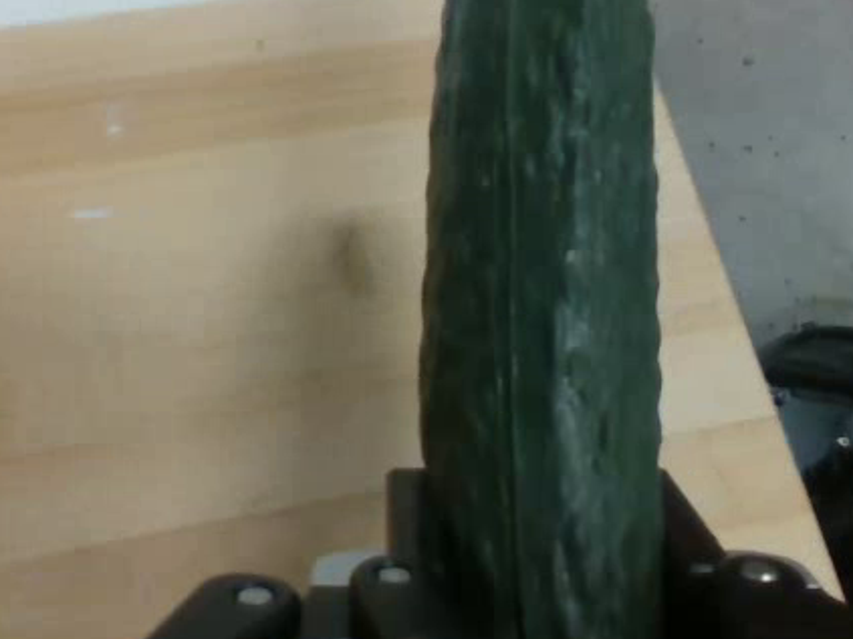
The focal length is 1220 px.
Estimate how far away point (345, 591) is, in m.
0.14
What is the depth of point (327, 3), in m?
0.32
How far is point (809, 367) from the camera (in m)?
0.93
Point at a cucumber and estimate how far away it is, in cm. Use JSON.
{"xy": [541, 325], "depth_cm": 14.8}
